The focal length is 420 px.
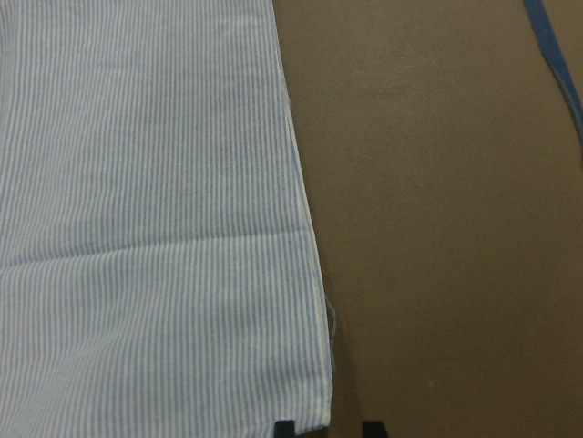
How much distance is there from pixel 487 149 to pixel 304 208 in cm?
9.1

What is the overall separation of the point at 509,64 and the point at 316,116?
0.332 feet

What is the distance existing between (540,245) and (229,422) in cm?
14.8

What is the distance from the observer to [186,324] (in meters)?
0.182

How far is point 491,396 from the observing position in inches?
6.38

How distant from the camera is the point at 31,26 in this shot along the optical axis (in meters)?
0.256

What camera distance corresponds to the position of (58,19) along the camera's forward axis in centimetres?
25.7

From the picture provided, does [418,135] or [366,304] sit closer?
[366,304]

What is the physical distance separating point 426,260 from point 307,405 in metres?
0.078

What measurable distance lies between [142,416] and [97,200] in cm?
10.5

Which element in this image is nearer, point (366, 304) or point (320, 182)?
point (366, 304)

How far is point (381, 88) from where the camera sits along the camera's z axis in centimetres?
21.7

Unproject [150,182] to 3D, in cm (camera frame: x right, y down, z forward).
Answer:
(-7.1, -1.8, 21.1)

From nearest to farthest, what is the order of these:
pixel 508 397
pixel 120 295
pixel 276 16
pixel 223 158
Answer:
pixel 508 397 → pixel 120 295 → pixel 223 158 → pixel 276 16

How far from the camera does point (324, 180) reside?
20.2cm

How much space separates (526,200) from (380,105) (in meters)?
0.081

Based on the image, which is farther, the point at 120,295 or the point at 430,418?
the point at 120,295

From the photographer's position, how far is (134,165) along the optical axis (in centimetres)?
21.6

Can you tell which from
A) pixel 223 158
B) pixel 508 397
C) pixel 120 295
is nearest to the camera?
pixel 508 397

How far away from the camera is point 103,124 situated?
8.89 inches

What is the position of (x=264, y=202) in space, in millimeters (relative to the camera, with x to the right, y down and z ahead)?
(-13, -7, 200)

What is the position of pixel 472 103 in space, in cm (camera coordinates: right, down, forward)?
(8.9, -5.6, 20.7)

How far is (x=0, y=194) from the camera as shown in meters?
0.217
